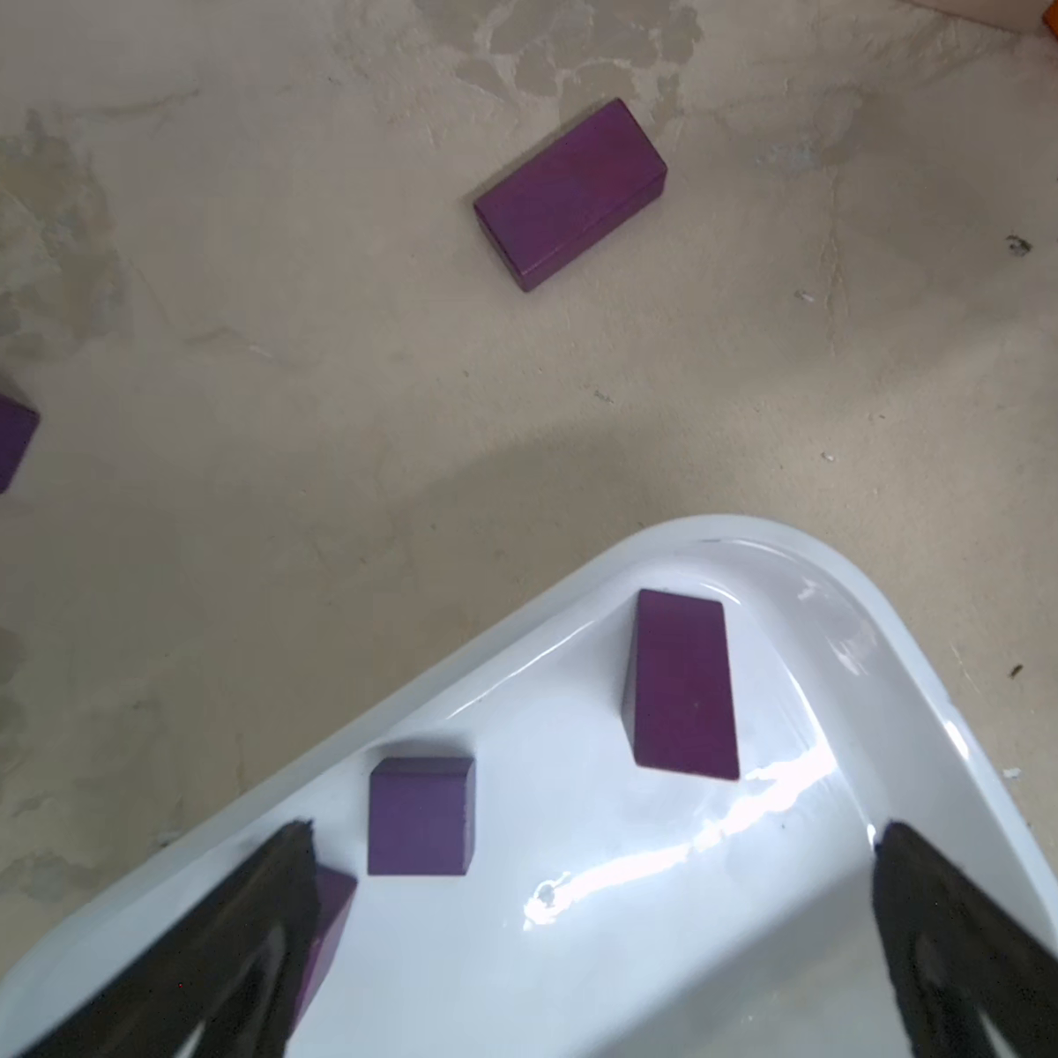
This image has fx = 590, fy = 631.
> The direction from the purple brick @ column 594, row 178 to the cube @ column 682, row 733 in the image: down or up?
Down.
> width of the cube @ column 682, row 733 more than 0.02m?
Yes.
